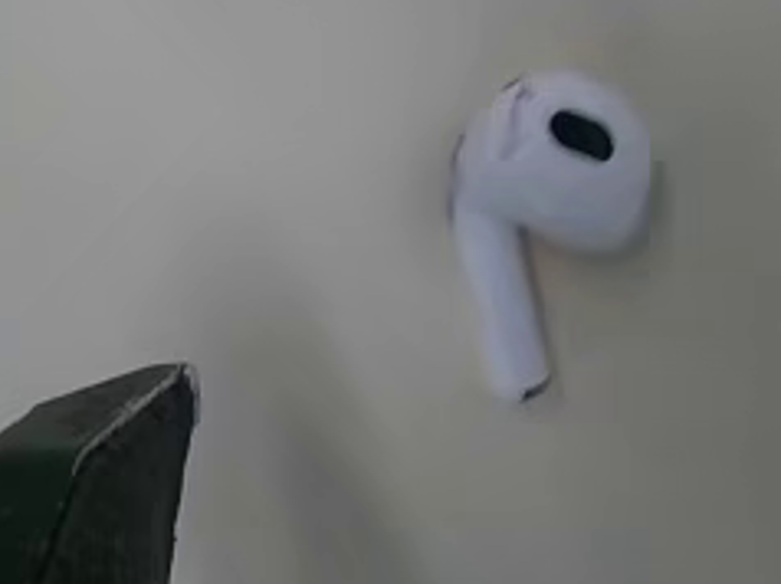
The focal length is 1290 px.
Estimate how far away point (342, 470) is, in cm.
12.5
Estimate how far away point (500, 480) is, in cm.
12.5
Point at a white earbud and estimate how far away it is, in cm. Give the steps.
Position in the image: (552, 165)
Edges: (476, 307), (610, 86)
Apparent span = sqrt((610 - 476)^2 + (307 - 86)^2) = 258 px
Real span ≈ 2.4 cm
Distance = focal length * real span / apparent span = 1290 * 2.4 / 258 = 12.0 cm
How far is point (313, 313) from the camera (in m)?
0.121
